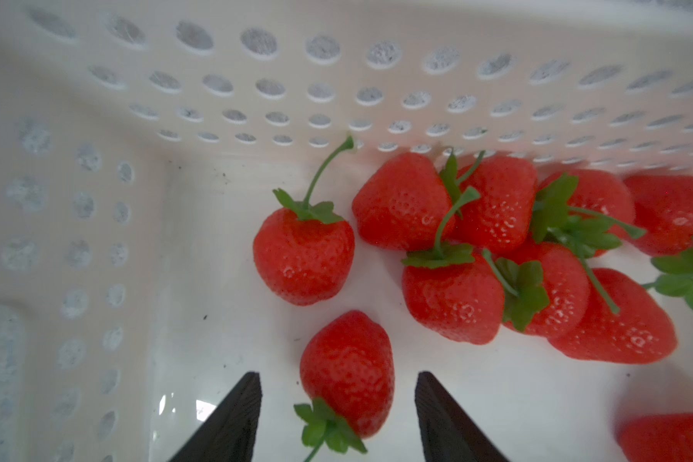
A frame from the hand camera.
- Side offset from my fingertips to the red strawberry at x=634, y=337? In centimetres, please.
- 11.8 cm to the right.
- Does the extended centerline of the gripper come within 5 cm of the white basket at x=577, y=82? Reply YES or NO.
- NO.
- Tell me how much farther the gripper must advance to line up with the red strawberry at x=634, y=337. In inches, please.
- 0.5 in.
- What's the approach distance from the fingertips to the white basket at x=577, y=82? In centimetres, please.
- 2.0 cm.
